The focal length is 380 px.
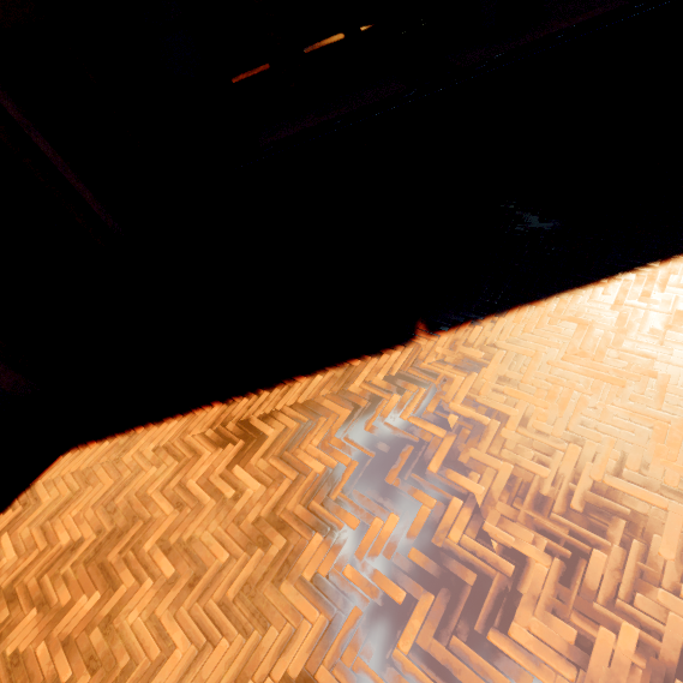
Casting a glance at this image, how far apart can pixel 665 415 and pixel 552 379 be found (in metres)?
0.75

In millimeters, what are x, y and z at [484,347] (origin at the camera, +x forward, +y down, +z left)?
(3514, 59, -1333)

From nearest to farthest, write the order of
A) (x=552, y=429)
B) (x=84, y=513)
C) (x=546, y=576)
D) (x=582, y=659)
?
(x=582, y=659), (x=546, y=576), (x=552, y=429), (x=84, y=513)

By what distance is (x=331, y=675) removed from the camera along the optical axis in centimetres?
238

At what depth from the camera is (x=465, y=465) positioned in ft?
9.50

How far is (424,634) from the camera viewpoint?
2.34 metres

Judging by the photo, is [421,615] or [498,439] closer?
[421,615]

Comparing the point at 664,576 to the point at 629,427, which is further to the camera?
the point at 629,427

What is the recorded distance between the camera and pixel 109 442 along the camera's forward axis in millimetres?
4349

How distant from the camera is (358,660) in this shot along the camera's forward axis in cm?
238

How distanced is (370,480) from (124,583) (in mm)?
2137

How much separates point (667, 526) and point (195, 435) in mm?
3859

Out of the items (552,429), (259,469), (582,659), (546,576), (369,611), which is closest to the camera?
(582,659)

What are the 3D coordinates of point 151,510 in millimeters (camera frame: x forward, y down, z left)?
(3581, 1521, 1694)

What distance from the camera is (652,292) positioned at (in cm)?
330

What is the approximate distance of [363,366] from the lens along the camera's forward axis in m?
3.85

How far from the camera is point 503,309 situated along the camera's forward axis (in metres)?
3.73

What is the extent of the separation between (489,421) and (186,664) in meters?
2.71

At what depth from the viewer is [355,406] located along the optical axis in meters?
3.57

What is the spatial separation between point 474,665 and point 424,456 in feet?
4.11

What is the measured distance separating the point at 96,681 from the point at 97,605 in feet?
1.64

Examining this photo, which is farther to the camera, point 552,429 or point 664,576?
point 552,429

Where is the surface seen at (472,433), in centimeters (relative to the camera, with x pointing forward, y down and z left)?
(303, 74, -104)
